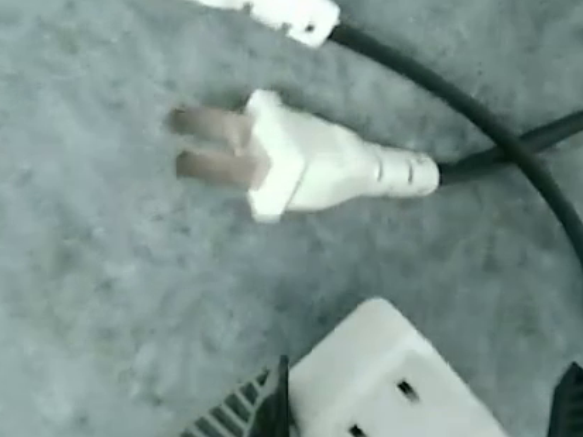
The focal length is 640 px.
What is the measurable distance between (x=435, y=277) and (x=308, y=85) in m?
0.047

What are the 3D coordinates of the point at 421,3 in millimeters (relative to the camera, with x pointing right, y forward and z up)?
(24, 118, 40)

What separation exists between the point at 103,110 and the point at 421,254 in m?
0.067

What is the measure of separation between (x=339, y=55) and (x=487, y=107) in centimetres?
3.1

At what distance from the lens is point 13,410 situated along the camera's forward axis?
13.0 centimetres

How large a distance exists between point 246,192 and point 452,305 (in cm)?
5.0

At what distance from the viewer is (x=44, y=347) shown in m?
0.127

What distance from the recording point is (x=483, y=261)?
0.131m

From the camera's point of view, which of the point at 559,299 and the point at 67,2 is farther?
the point at 559,299

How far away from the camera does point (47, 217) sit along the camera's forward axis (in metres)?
0.121

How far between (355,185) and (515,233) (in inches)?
1.43

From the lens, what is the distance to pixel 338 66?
12.0 cm

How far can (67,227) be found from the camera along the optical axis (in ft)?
0.400

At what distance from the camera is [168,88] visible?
0.388 ft

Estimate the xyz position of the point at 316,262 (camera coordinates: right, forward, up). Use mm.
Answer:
(5, 128, -9)

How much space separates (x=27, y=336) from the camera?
0.126 metres

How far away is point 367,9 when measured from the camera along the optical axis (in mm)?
118

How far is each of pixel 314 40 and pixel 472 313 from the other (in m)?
0.065

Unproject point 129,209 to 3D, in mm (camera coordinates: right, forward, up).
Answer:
(-30, 122, 2)
